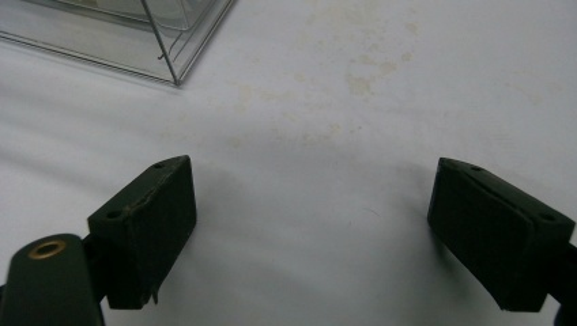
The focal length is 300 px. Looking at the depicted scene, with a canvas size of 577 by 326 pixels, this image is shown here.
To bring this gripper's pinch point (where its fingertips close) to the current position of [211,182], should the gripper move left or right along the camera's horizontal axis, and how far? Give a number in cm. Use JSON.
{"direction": "left", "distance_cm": 3.7}

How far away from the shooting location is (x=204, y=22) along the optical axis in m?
0.145

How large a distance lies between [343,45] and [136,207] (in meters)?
0.119

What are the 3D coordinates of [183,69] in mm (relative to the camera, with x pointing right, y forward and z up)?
(-46, 130, 41)

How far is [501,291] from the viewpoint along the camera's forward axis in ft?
0.214

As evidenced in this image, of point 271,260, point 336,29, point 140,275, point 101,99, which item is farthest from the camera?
point 336,29

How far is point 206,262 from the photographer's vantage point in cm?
9.5

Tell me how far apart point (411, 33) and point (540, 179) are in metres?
0.087

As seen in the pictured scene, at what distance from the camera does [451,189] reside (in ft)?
0.264

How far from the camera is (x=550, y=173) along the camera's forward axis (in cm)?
11.4

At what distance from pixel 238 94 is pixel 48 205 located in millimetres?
80

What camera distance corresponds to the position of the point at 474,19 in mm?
154

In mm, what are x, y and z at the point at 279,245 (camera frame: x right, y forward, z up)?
(-3, 98, -27)

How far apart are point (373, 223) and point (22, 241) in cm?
11.7

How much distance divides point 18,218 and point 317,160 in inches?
4.16

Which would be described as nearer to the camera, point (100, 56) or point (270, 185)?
point (270, 185)

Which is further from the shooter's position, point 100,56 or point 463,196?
point 100,56

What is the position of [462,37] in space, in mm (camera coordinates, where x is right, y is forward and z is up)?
(87, 148, 63)

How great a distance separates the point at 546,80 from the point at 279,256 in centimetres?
14.5

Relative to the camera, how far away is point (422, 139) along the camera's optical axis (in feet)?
0.390

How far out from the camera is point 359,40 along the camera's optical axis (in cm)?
14.4

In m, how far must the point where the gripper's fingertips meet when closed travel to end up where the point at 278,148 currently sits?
0.018

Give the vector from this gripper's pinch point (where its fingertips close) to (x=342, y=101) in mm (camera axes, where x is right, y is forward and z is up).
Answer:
(14, 14, 33)

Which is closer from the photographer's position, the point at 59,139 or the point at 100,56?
the point at 59,139

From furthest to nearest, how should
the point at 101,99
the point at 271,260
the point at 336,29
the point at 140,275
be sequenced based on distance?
the point at 336,29
the point at 101,99
the point at 271,260
the point at 140,275

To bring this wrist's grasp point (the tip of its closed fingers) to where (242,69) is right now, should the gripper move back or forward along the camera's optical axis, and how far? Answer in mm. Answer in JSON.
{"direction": "forward", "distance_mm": 20}

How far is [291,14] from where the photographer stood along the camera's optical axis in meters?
0.151
